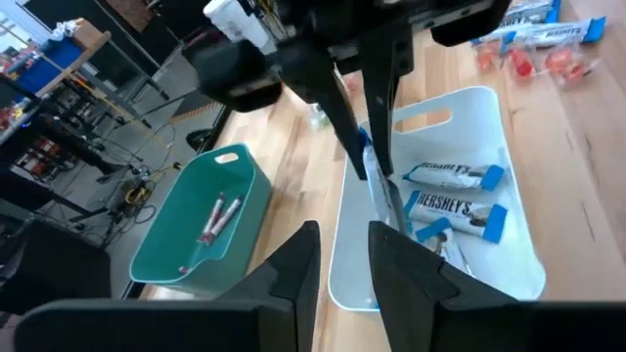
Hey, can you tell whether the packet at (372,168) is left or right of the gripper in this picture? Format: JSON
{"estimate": "right"}
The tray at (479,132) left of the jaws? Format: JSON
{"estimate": false}
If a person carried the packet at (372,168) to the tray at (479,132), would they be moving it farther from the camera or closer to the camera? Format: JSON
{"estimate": "farther"}
